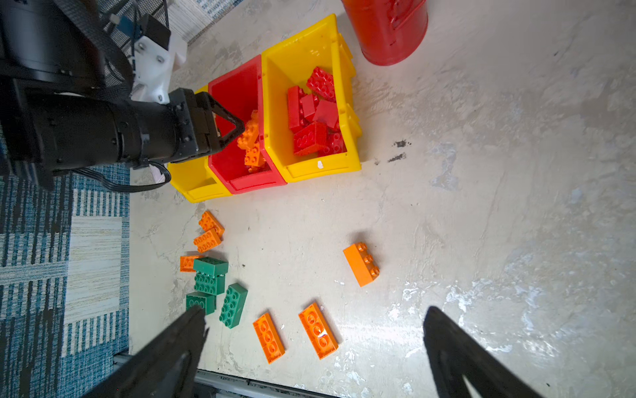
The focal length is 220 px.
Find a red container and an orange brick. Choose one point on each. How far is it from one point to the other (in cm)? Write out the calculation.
Red container: at (389, 24), depth ~ 25.3 cm
Orange brick: at (263, 325), depth ~ 37.5 cm
Offset across the image ~ 42.1 cm
Depth offset = 37.5 - 25.3 = 12.2 cm
Total distance = sqrt(offset across the image**2 + depth offset**2) = sqrt(42.1**2 + 12.2**2) = 43.8 cm
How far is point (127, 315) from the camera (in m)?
0.66
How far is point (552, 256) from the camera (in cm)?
22.5
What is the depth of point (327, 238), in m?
0.34
